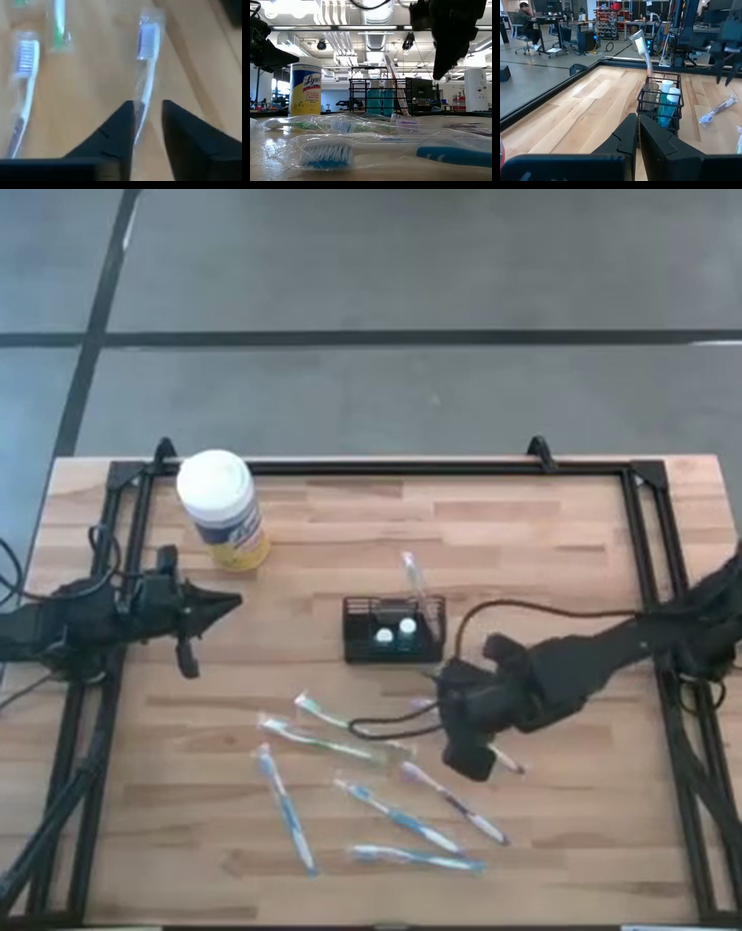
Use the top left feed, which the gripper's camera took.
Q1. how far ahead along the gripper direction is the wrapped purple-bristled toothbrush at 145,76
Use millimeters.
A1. 94

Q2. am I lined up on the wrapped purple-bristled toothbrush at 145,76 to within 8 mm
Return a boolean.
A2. false

